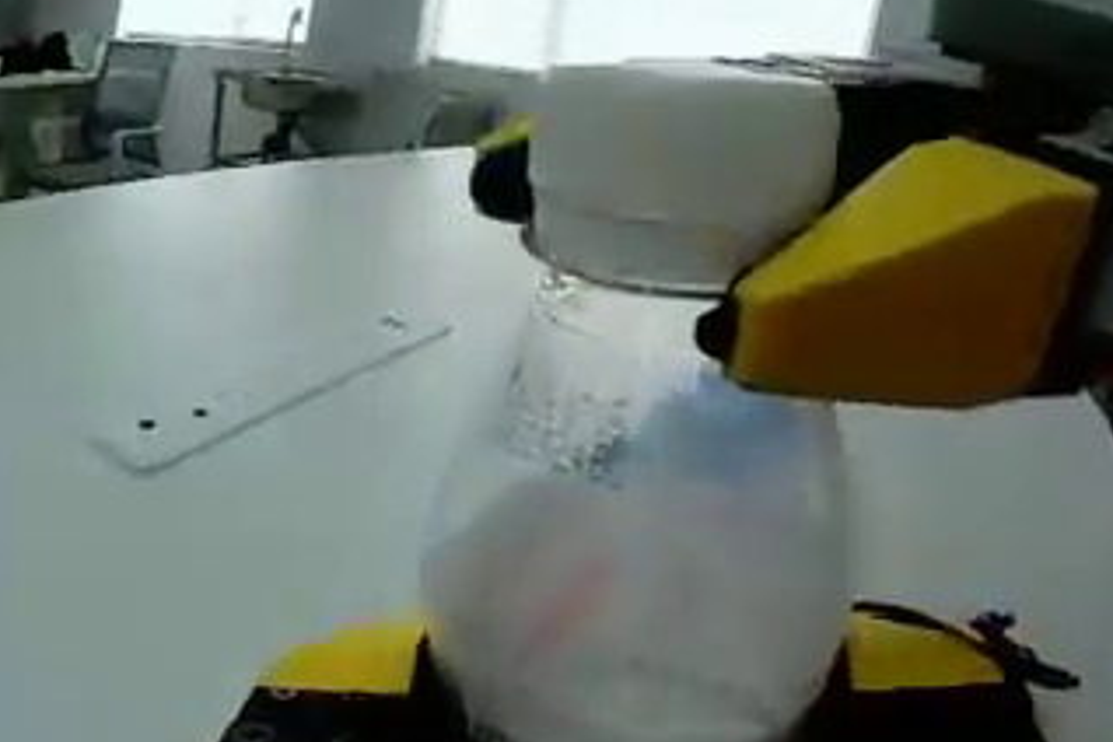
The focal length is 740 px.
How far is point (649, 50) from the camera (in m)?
2.624
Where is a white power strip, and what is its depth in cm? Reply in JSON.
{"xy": [166, 432], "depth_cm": 33.1}
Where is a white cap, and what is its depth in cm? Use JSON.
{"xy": [670, 169], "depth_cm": 6.4}
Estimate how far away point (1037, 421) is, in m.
0.580
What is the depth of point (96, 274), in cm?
50.6
